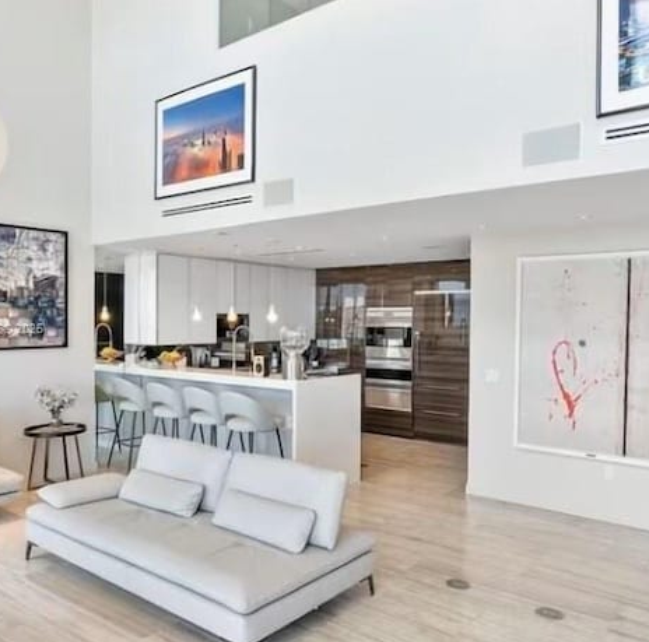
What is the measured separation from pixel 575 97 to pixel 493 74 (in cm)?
56

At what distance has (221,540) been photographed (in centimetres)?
321

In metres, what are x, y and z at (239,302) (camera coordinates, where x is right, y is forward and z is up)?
(-1.22, 8.37, 0.26)

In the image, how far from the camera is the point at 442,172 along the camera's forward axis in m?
3.93

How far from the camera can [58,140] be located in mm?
6054

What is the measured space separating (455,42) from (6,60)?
4.35 metres

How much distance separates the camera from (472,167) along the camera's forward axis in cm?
380

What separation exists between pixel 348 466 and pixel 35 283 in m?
3.71

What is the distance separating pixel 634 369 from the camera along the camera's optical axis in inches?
84.5

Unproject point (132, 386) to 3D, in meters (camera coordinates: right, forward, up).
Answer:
(-2.14, 6.42, -0.73)

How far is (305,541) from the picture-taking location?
3118mm

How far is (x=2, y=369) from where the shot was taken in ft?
18.4

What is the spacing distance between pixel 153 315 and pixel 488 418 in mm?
4193

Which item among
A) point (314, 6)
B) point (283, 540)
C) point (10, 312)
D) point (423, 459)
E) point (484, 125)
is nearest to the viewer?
point (283, 540)

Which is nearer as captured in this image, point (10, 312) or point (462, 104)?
point (462, 104)

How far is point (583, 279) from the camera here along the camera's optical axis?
115 inches

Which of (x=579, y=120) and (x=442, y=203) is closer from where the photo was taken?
(x=579, y=120)

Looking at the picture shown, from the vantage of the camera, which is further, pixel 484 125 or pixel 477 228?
pixel 477 228

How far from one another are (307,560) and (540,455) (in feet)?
8.88

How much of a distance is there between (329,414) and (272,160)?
2.53 metres

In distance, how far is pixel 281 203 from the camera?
4.80m

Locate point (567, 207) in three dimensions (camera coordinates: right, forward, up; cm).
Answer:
(165, 407, 77)

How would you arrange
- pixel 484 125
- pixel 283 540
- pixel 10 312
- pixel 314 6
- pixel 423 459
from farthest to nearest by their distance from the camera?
pixel 423 459, pixel 10 312, pixel 314 6, pixel 484 125, pixel 283 540
